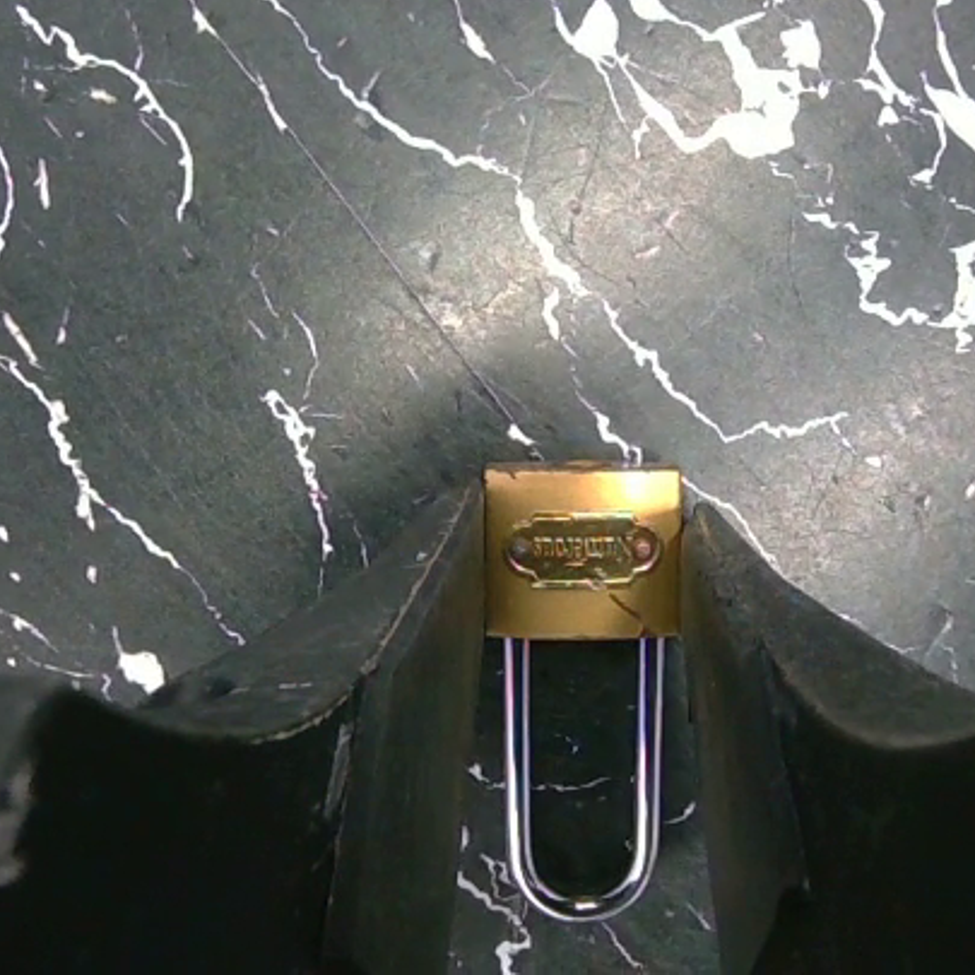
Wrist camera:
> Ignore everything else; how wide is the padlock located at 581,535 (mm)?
Maybe 25 mm.
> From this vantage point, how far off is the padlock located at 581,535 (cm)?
Maybe 13.9 cm.
